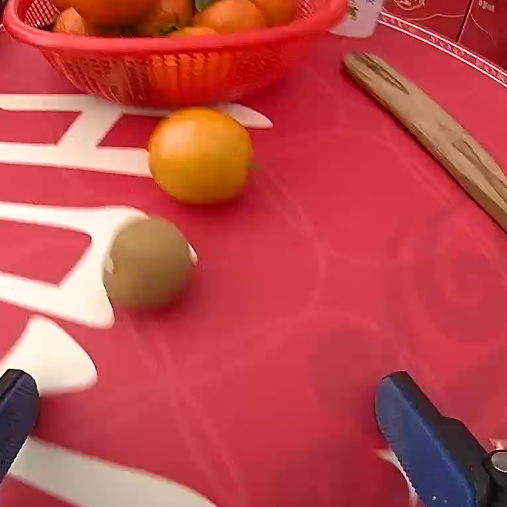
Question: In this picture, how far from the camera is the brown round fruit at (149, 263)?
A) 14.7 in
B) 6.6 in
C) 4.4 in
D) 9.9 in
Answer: C

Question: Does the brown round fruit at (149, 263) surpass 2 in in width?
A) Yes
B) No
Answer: B

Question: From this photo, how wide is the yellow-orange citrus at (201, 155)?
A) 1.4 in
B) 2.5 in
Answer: A

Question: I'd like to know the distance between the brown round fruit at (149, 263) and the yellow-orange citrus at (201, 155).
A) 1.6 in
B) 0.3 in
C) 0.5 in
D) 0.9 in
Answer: A

